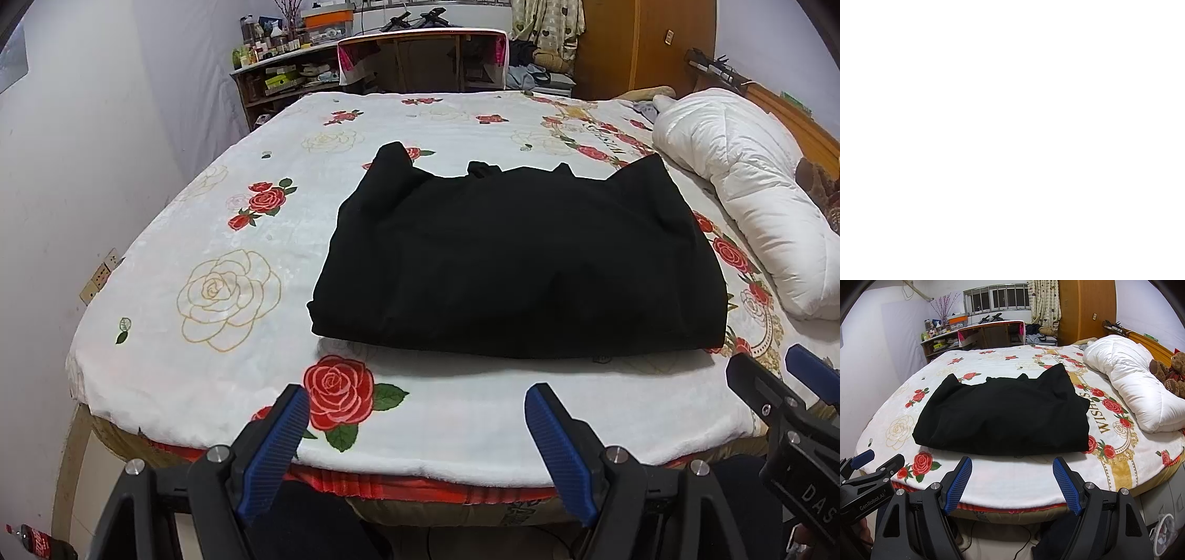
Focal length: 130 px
Find the depth of the point at (989, 409). Reply in plain English. The z-distance from the camera to the point at (989, 409) is 33.5 cm.
How far from the camera would you say the point at (975, 383) is? Reply in plain English. The distance from the camera to the point at (975, 383) is 67.5 cm.
Is it the case that the point at (908, 358) is closer to the camera than the point at (1041, 504)? no
